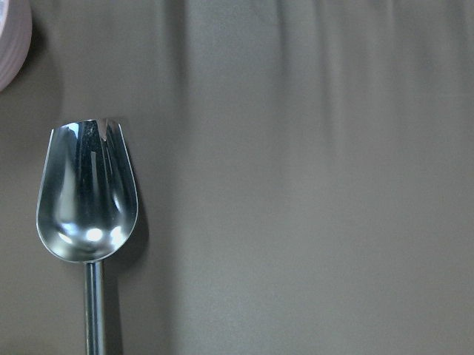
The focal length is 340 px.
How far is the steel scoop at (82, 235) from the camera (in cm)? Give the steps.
Real size ~ 8.6 cm
Endpoints: (38, 230), (127, 240)
Size in pixels = sqrt((127 - 38)**2 + (240 - 230)**2) = 90 px
Depth = focal length * real size / size in pixels = 340 * 8.6 / 90 = 32.5 cm
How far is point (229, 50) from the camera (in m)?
0.378
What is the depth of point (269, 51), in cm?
37.9
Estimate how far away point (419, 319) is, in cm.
37.9
